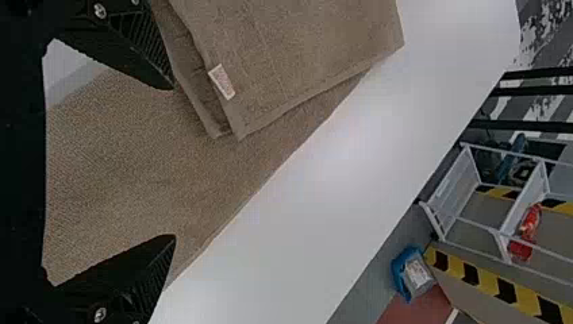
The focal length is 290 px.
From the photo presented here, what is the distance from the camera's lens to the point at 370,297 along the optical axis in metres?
1.81

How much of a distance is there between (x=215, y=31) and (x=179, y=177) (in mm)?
127

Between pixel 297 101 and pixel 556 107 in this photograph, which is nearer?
pixel 297 101

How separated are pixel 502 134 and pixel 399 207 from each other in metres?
2.42

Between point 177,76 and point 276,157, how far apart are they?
0.12 meters

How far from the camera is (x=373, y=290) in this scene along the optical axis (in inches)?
71.06

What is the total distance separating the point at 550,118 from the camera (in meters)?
2.92

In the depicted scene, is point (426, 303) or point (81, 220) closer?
point (81, 220)

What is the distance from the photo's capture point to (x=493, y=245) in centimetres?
179.6

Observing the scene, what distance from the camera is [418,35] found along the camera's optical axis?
15.68 inches

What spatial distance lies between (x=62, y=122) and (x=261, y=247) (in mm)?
211

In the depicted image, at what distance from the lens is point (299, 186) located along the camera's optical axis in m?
0.33

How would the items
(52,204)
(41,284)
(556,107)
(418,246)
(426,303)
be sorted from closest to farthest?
(41,284) → (52,204) → (418,246) → (426,303) → (556,107)

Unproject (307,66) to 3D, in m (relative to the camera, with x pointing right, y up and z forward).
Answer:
(0.017, 0.094, 0.293)

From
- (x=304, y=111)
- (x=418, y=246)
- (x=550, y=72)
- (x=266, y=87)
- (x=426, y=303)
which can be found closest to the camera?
(x=266, y=87)

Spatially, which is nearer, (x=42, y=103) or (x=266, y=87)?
(x=42, y=103)

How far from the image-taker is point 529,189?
1577 millimetres

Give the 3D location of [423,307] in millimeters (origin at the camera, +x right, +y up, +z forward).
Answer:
(990, -1094, 2171)

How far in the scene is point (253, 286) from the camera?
12.68 inches

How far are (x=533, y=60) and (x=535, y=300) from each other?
6.507 ft

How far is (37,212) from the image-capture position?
0.10m

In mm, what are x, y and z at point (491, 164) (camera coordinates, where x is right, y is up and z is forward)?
(1544, -26, 2242)

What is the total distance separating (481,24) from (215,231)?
0.52m
